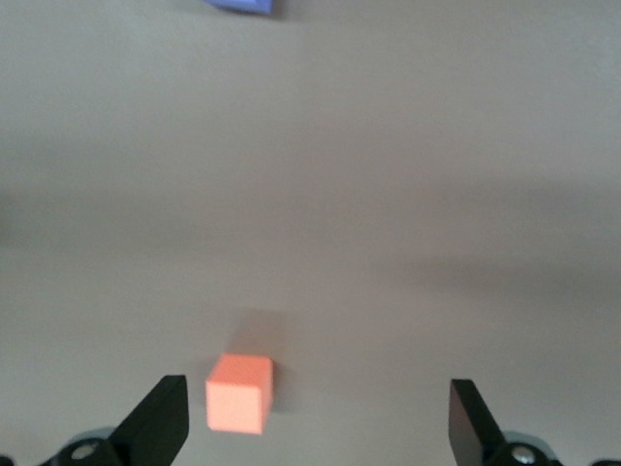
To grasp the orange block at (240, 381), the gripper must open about 7.6 centimetres.
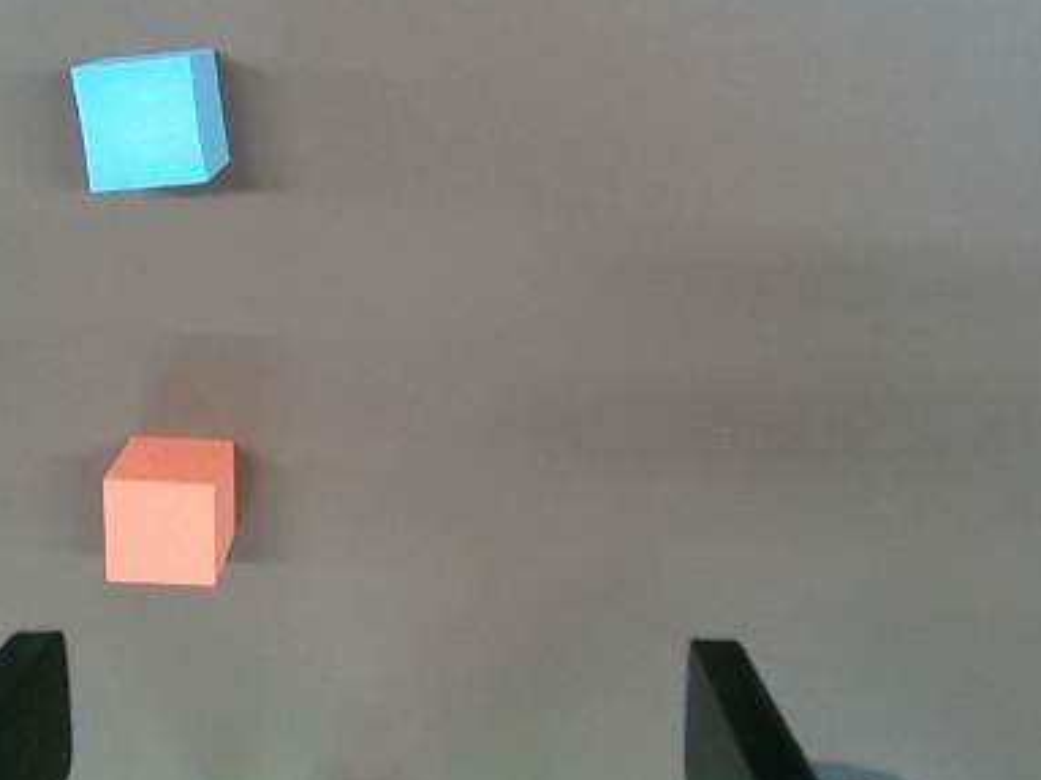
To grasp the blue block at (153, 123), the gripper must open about 6.9 centimetres.
